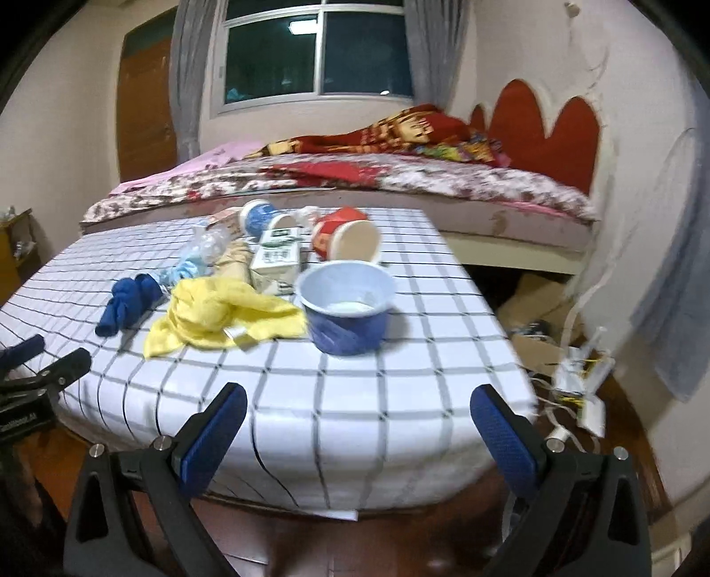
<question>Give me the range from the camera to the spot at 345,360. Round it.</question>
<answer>about 9 in</answer>
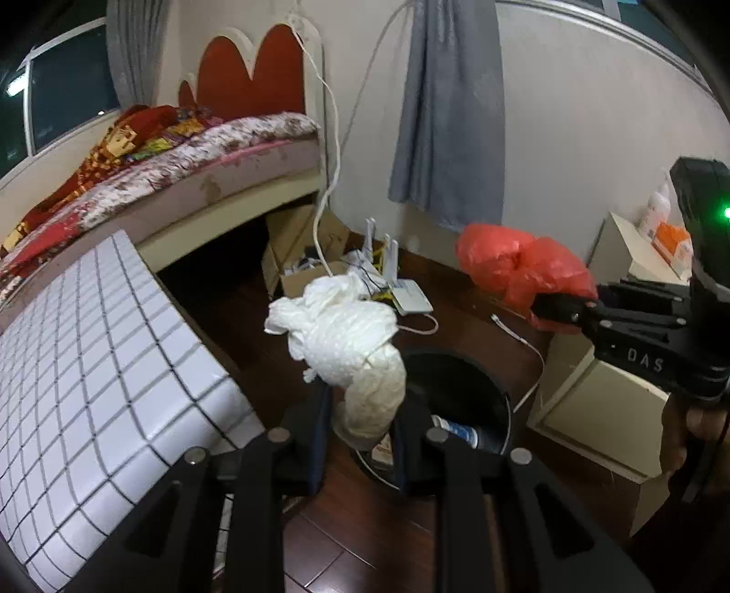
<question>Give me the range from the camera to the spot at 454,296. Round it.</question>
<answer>about 35 in</answer>
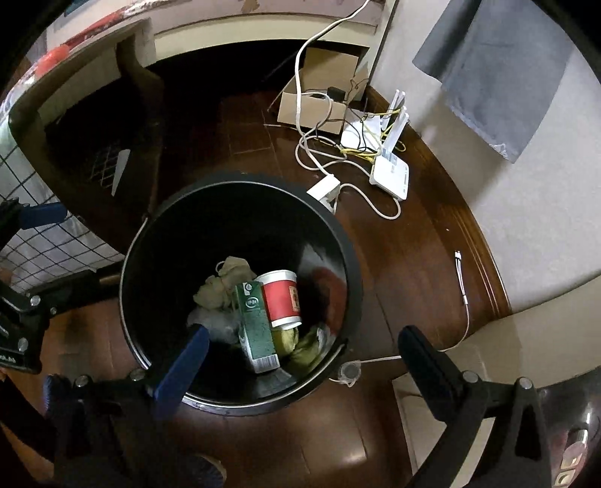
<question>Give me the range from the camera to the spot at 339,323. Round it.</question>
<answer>about 8 in</answer>
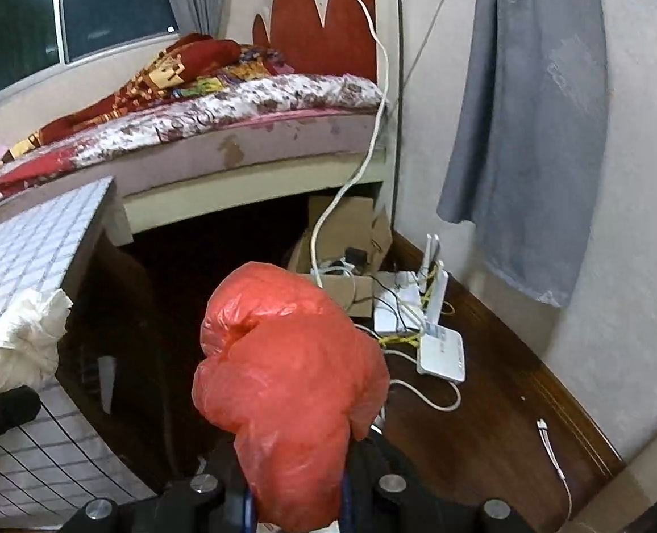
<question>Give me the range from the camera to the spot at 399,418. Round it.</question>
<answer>about 25 in</answer>
